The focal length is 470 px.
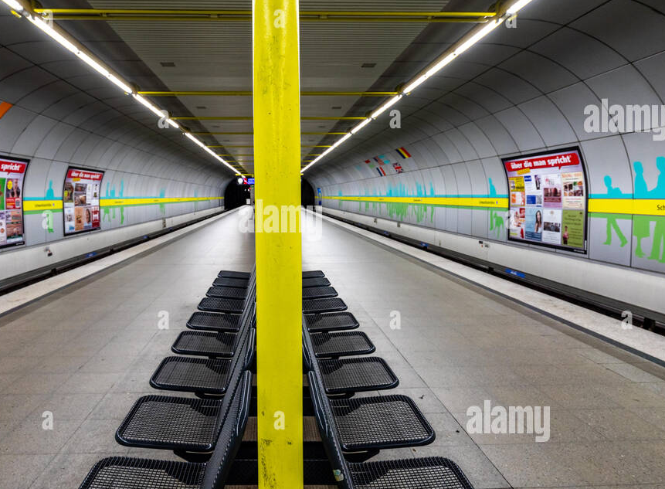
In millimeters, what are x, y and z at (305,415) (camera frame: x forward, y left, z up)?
(3830, 238, -1422)

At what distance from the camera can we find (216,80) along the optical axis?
10660mm

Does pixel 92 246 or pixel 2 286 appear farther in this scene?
pixel 92 246

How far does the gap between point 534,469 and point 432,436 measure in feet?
3.65

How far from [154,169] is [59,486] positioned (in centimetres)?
2121

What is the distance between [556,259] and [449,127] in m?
5.51

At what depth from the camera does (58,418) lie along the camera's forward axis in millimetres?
3680

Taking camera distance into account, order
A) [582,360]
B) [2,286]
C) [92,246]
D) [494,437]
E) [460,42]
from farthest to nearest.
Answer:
1. [92,246]
2. [2,286]
3. [460,42]
4. [582,360]
5. [494,437]

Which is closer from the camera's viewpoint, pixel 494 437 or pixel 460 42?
pixel 494 437

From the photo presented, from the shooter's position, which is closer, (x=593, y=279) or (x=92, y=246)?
(x=593, y=279)

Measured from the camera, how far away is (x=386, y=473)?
2.54 meters

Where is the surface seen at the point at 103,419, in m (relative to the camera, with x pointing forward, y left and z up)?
(3.70, 1.94, -1.48)

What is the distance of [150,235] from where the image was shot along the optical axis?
21.7 meters

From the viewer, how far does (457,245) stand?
1565cm

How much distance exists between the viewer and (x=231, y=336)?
4.72 meters

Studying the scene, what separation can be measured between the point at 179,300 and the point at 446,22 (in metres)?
6.50

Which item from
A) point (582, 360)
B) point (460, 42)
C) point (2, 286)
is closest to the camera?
point (582, 360)

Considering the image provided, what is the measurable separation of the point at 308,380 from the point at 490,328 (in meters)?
4.30

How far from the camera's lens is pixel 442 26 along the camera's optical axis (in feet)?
26.9

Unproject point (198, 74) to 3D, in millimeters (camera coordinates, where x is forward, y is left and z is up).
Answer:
(10053, 2981, 3719)

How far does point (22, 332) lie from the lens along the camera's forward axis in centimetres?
601

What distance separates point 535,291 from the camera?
378 inches

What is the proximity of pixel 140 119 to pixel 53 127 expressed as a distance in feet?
10.0
